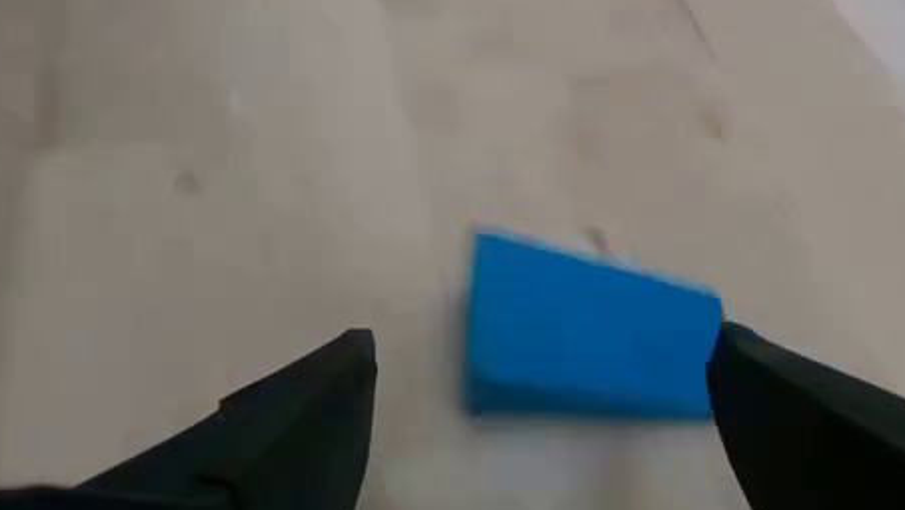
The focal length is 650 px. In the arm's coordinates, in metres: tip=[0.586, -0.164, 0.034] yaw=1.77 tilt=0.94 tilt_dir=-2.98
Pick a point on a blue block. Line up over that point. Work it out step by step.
Blue block: pixel (588, 331)
Where the gripper would land: (543, 377)
Gap right in the image ≈ 0.009 m
Gap up in the image ≈ 0.010 m
Image right, in the arm's axes = (cos(yaw), sin(yaw)) = (cos(1.77), sin(1.77)) = (-0.198, 0.980)
Image up, in the arm's axes = (-sin(yaw), cos(yaw)) = (-0.980, -0.198)
Move = gap right × image right + gap up × image up = 0.009 × (-0.198, 0.980) + 0.010 × (-0.980, -0.198) = (-0.012, 0.007) m
Goal = tip + move = (0.586, -0.164) + (-0.012, 0.007) = (0.574, -0.157) m
Length of the move = √((-0.012)² + 0.007²) = 0.014 m
Lined up already (within 0.02 m)? 0.014 < 0.02, so yes
